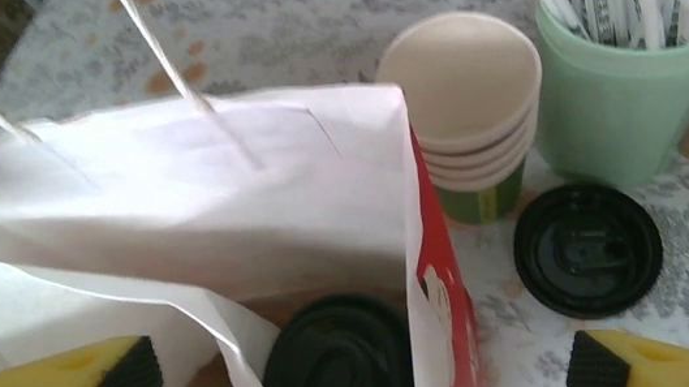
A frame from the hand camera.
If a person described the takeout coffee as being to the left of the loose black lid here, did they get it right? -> Yes
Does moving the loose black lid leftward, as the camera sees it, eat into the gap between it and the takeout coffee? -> Yes
